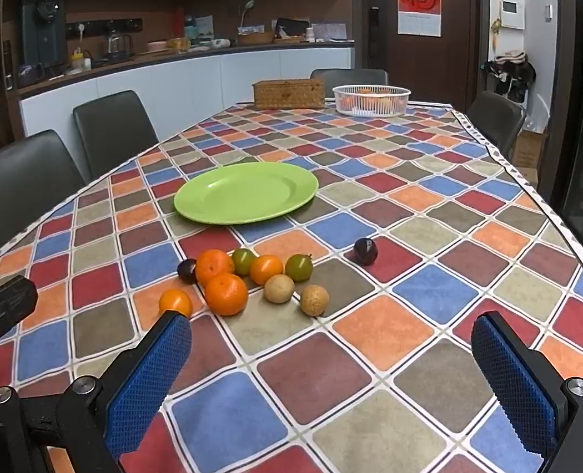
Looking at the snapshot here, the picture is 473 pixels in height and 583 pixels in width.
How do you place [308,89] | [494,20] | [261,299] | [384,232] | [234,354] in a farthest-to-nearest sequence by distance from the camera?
1. [494,20]
2. [308,89]
3. [384,232]
4. [261,299]
5. [234,354]

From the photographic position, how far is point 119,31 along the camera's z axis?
1575 millimetres

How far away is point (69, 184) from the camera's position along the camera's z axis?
898 mm

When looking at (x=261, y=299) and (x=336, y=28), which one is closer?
(x=261, y=299)

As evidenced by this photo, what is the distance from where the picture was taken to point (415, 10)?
6.519ft

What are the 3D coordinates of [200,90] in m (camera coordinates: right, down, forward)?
(-0.569, -0.864, 1.878)

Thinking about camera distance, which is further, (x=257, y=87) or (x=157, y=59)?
(x=157, y=59)

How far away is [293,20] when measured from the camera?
6.680ft

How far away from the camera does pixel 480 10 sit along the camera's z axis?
1771 millimetres

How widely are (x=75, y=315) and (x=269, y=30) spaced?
7.893ft

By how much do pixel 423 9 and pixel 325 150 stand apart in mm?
2125

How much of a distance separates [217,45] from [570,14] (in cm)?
226.4

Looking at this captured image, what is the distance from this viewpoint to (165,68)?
5.012ft

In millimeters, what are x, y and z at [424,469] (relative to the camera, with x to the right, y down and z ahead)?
(78, 151, 169)

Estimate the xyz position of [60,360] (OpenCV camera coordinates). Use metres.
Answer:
(-0.223, 0.120, 0.256)

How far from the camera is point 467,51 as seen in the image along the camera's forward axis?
2.04 m

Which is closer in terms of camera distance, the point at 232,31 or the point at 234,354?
the point at 234,354

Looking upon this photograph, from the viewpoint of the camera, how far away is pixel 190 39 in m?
2.21

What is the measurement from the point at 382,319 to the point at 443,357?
66 mm

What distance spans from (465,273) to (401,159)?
0.37 meters

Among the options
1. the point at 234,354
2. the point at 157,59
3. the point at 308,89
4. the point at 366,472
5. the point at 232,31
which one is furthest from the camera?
the point at 232,31

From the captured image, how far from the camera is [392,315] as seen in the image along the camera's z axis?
29.4cm

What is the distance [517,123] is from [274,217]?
0.60m
